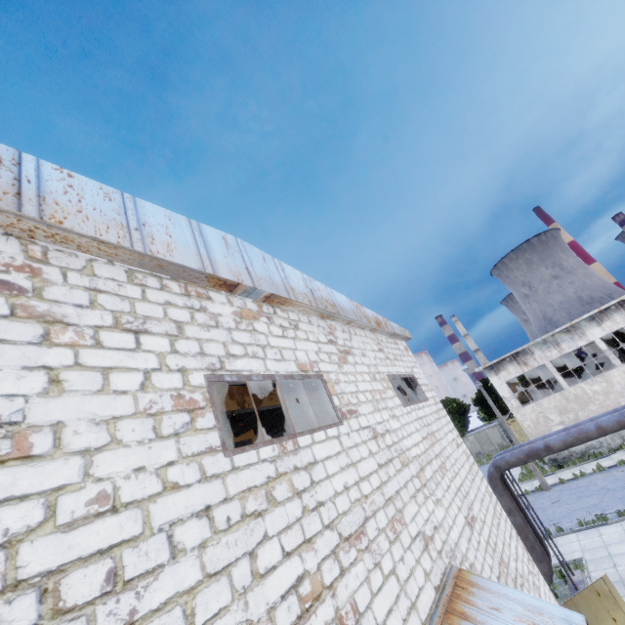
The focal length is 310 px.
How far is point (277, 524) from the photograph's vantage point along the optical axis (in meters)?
3.58

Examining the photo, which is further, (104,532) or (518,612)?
(518,612)

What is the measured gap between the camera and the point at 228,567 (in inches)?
115

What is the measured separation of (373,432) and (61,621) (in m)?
5.48

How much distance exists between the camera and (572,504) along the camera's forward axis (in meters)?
19.6

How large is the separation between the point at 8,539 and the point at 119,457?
2.64 feet

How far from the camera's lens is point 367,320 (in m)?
9.79

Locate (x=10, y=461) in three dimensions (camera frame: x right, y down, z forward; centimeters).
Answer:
(-214, 105, 221)

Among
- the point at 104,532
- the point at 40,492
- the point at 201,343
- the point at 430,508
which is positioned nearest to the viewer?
the point at 40,492

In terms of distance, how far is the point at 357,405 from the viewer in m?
6.74

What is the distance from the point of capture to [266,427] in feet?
52.9

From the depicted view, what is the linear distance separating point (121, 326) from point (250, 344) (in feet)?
6.51

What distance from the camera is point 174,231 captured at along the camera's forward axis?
4688mm

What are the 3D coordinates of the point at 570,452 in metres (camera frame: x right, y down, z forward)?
(21.87, 11.86, 26.45)

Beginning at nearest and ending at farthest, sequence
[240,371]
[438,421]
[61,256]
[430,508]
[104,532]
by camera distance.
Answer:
[104,532]
[61,256]
[240,371]
[430,508]
[438,421]

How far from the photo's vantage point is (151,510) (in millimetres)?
2707

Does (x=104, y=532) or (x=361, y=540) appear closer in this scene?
(x=104, y=532)

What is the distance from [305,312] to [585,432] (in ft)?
40.6

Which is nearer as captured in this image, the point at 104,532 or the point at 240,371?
the point at 104,532

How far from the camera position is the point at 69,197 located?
11.6 ft

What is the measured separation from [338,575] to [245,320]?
12.2 feet

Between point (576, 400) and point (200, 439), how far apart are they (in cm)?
3395

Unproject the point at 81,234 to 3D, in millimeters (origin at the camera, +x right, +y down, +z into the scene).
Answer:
(-2533, -852, 3428)
